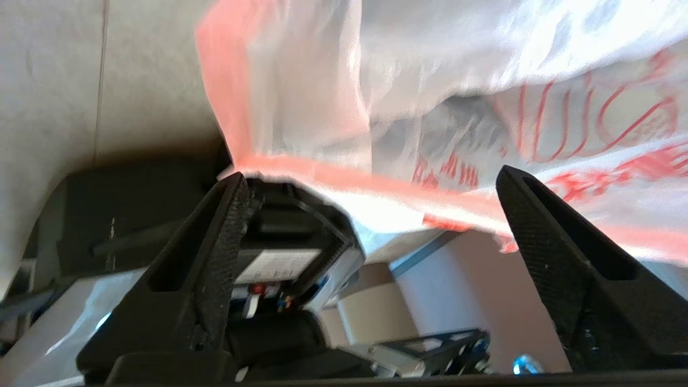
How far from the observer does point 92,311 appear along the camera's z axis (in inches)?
14.91

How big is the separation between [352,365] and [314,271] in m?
0.138

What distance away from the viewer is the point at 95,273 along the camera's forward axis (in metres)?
0.359

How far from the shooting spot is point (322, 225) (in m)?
0.464

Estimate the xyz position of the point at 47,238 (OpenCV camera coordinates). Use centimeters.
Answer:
(-36.3, 5.0, 42.4)

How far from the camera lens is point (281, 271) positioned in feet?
1.637

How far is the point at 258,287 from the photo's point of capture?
517 millimetres

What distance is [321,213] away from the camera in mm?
457

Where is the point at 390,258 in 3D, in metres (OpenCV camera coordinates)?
(0.163, 0.216, 1.256)

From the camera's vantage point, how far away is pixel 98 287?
362 millimetres

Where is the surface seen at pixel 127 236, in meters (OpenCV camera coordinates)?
(-0.244, 0.044, 0.392)

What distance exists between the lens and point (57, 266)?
37.1 centimetres

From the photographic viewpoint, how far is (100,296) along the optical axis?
1.210ft
